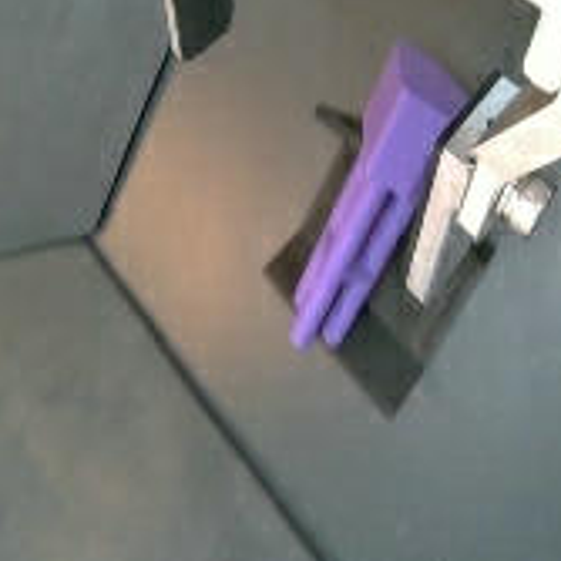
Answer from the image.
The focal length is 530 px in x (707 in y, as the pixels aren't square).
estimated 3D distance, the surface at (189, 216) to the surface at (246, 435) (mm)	149
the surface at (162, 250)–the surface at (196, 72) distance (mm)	123
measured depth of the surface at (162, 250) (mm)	473
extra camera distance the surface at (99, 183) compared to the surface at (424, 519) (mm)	96
